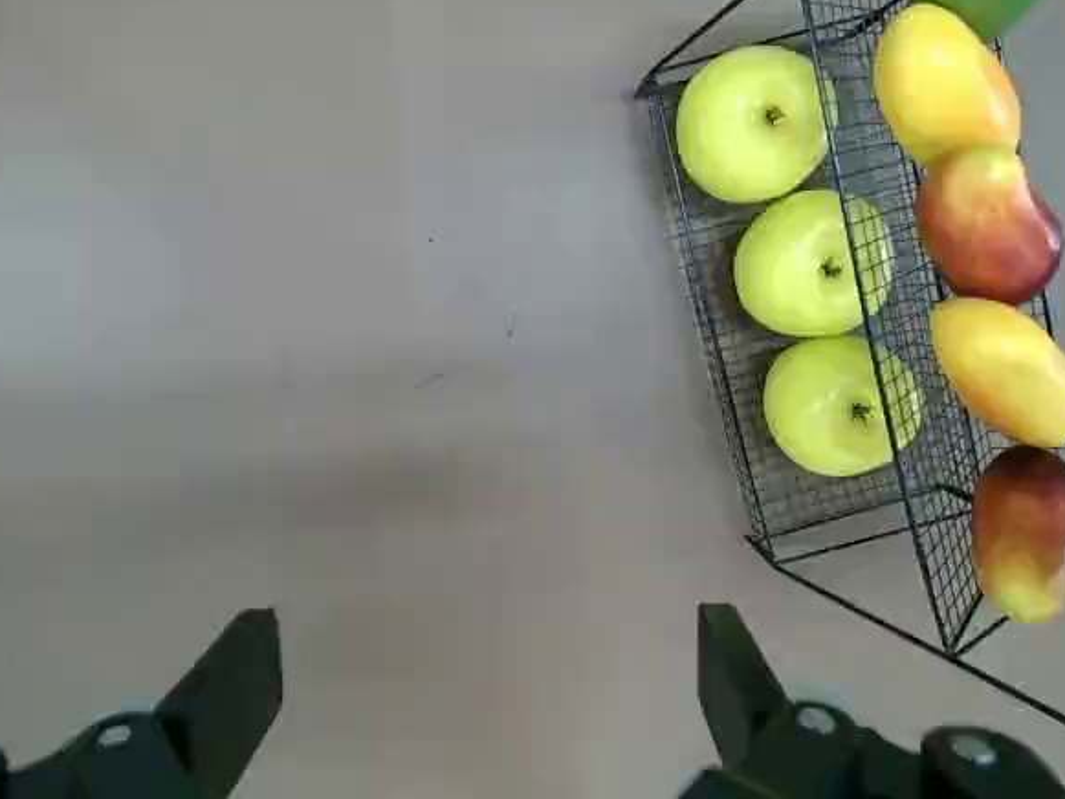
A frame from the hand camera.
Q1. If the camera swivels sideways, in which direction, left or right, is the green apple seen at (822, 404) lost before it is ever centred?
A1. left

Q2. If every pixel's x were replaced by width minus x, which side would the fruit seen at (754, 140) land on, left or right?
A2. left

